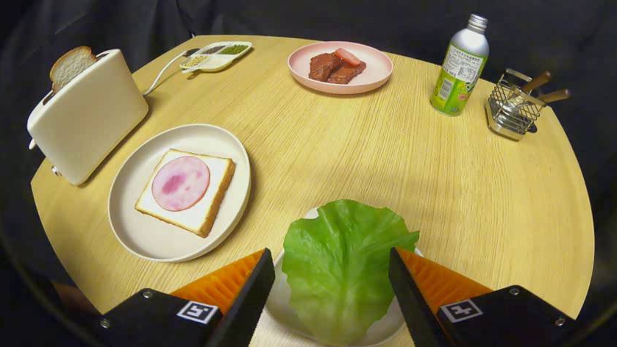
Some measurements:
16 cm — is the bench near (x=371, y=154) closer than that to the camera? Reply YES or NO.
NO
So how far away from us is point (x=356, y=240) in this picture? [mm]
152 mm
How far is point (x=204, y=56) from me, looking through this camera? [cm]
49.9 cm
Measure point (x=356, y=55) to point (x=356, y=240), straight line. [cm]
45.6 cm
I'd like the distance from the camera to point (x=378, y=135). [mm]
315 mm
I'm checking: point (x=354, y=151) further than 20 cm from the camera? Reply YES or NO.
YES
